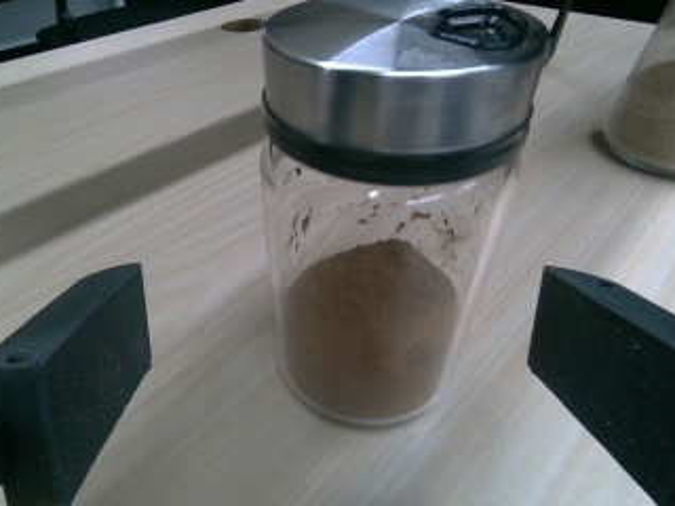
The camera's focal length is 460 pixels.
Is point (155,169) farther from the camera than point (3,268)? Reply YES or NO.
YES
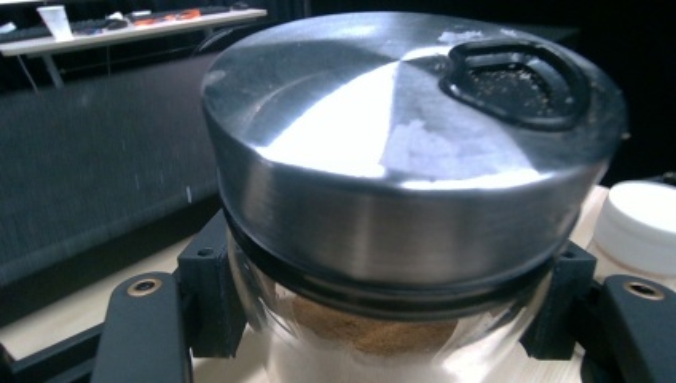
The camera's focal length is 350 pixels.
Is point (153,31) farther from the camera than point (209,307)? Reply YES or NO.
YES
